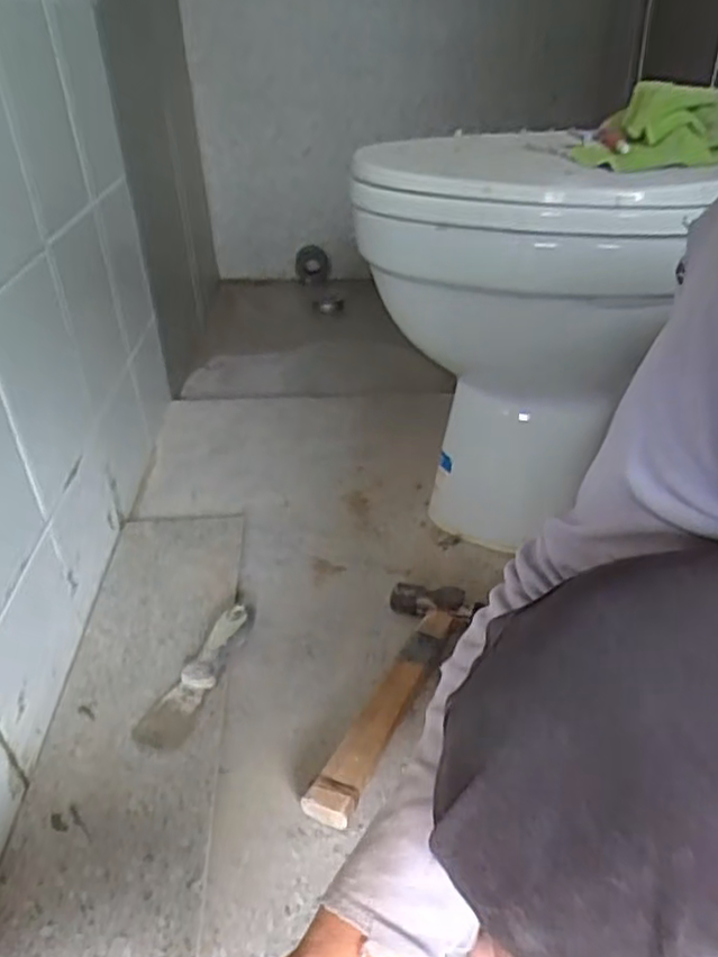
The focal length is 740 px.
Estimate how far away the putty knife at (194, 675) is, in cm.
71.4
